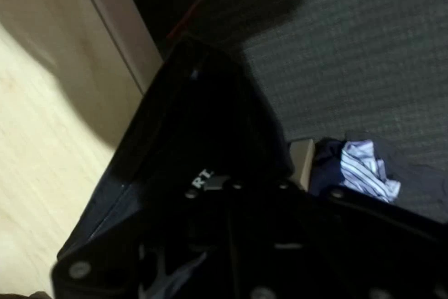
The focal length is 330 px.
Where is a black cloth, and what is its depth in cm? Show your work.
Location: (327, 177)
Opposite edges: (312, 165), (340, 169)
Span in the image = sqrt((340 - 312)**2 + (169 - 165)**2) = 28 px
Real span ~ 7.3 cm
Depth = focal length * real span / span in the image = 330 * 7.3 / 28 = 86.0 cm
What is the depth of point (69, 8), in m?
0.16
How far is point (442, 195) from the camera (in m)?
0.90
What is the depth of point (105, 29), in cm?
15.9
